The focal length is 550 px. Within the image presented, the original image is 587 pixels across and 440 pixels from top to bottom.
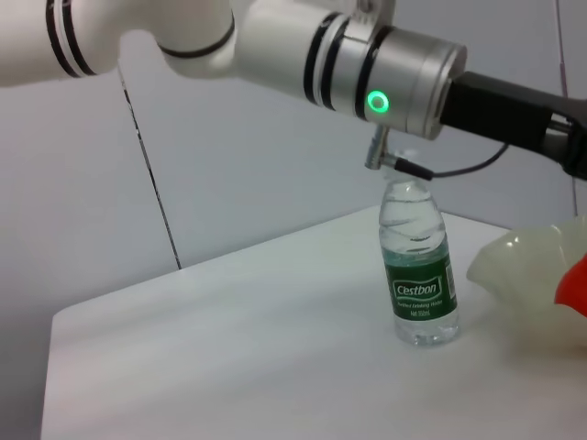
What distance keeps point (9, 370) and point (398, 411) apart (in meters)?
0.656

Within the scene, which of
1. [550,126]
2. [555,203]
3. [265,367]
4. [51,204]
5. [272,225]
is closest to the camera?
[550,126]

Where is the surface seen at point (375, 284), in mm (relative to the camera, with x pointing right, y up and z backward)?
(93, -77, -678)

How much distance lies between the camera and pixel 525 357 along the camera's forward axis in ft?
1.535

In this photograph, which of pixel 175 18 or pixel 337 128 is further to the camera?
pixel 337 128

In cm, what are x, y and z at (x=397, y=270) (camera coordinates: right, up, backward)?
(8.8, -4.5, -50.1)

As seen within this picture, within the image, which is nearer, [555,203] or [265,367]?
[265,367]

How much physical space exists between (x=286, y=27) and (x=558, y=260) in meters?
0.373

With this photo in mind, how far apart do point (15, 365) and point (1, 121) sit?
361 millimetres

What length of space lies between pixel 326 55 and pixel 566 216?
42.4cm

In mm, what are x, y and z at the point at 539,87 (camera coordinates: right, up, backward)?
(269, 150, -627)

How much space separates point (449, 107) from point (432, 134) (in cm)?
2.2

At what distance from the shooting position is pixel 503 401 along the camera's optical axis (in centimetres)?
42.2

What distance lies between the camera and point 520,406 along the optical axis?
0.412 meters

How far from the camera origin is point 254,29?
1.233 ft

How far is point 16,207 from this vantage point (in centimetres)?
79.8

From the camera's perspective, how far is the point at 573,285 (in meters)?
0.465

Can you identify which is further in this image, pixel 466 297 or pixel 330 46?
pixel 466 297

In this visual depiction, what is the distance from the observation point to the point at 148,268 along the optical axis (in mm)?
888

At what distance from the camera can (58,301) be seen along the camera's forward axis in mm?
846

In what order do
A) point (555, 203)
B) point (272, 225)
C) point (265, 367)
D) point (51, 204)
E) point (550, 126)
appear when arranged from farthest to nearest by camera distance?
point (272, 225) → point (51, 204) → point (555, 203) → point (265, 367) → point (550, 126)

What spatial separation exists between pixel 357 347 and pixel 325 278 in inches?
7.73

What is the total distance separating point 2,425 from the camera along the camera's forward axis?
0.853 meters
